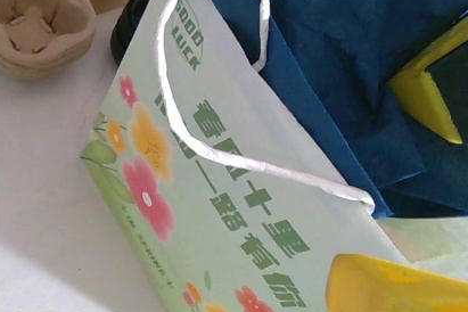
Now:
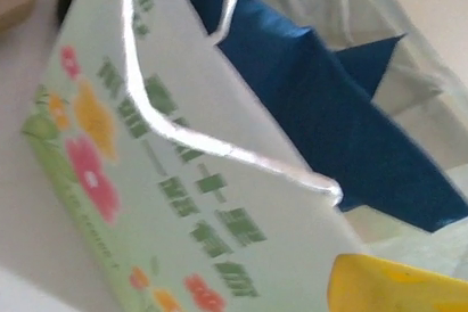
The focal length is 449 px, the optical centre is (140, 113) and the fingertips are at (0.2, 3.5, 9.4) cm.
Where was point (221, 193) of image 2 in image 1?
[266, 206]
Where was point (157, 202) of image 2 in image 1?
[208, 217]
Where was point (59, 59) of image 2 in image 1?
[118, 89]
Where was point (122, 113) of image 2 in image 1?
[175, 136]
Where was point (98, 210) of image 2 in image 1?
[153, 228]
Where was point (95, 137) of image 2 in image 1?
[150, 159]
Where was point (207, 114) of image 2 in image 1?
[251, 134]
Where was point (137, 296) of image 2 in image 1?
out of view
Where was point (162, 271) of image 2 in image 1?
[214, 285]
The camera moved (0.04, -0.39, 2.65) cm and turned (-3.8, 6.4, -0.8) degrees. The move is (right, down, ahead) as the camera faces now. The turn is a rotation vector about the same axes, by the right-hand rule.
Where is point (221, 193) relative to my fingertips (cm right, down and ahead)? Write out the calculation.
Same point in image 1: (266, 206)
Lens distortion: small
With the camera's turn undone = (266, 206) rotated by (3.8, -6.4, 0.8) degrees = (211, 175)
Parallax in y = 175 - 193 = -18 px
Pixels from centre = 175 - 113 = 62 px
Depth = (focal length * move down - pixels from centre * move ahead) / parallax = (449 * (-0.39) - 62 * 2.65) / (-18) = (-175.11 - 164.3) / (-18) = -339.41 / (-18) = 18.9 cm
Right of the camera = (x - centre x) * depth / focal length = (221 - 140) * 18.9 / 449 = 3.4 cm
Down from the camera = (y - centre y) * depth / focal length = (193 - 113) * 18.9 / 449 = 3.4 cm
Offset = (right, down, depth) - fingertips = (3.4, 3.4, 18.9) - (0.2, 3.5, 9.4) = (3.2, -0.1, 9.5) cm
Would the fingertips close on that exact spot? no
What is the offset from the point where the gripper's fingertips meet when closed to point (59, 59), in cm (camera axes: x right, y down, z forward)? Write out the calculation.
Same point in image 1: (118, 89)
Lens distortion: small
With the camera's turn undone = (118, 89) rotated by (3.8, -6.4, 0.8) degrees = (67, 58)
Parallax in x = 67 - 59 = 8 px, too small to triangulate
Depth: about 28.0 cm
Right of the camera = (x - centre x) * depth / focal length = (59 - 140) * 28.0 / 449 = -5.1 cm
Down from the camera = (y - centre y) * depth / focal length = (59 - 113) * 28.0 / 449 = -3.4 cm
Offset = (right, down, depth) - fingertips = (-5.1, -3.4, 28.0) - (0.2, 3.5, 9.4) = (-5.3, -6.9, 18.6) cm
Would the fingertips close on that exact spot? no
